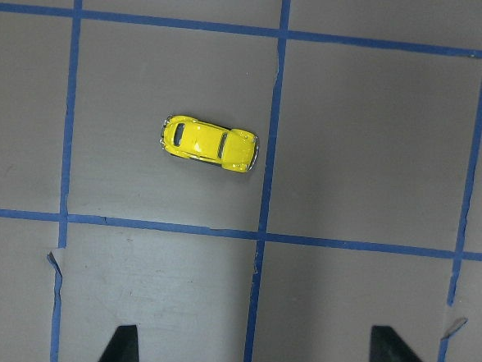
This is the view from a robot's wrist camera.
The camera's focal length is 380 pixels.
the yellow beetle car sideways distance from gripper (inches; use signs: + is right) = -2.0
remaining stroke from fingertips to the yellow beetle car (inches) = 10.9
